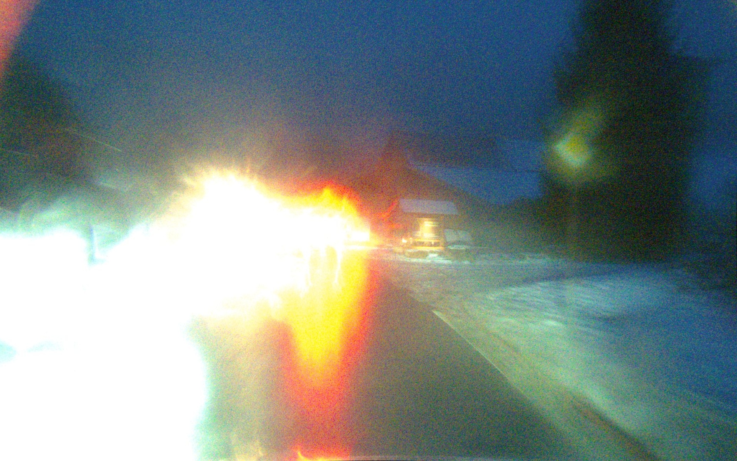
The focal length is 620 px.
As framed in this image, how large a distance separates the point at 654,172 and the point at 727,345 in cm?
1807

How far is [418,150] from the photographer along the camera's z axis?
48567 millimetres

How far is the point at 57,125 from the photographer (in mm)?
30396

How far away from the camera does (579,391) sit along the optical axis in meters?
5.47

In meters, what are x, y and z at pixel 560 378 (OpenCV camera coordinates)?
(1.78, 1.38, 5.93)

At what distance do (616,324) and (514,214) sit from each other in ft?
60.5

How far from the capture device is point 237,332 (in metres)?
8.85

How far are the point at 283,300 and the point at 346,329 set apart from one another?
3.46 m

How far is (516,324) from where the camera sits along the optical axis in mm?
8770

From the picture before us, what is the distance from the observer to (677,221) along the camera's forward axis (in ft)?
99.9

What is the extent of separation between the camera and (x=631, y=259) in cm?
2530

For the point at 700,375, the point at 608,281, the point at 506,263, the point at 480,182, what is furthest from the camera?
the point at 480,182

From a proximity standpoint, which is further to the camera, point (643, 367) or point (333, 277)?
point (333, 277)

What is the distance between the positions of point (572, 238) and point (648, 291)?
11.4m

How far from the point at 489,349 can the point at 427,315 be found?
306 centimetres

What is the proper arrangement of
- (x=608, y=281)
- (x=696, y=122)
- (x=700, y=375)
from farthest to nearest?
(x=696, y=122), (x=608, y=281), (x=700, y=375)

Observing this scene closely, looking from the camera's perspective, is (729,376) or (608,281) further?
(608,281)

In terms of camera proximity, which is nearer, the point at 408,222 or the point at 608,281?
the point at 608,281

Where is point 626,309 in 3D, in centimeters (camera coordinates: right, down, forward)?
(541, 169, 1329)

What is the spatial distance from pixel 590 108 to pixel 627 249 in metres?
6.01

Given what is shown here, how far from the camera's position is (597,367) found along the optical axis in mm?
6168

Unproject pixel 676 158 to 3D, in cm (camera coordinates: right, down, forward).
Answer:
(1328, -284, 2725)

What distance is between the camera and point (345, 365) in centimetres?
699
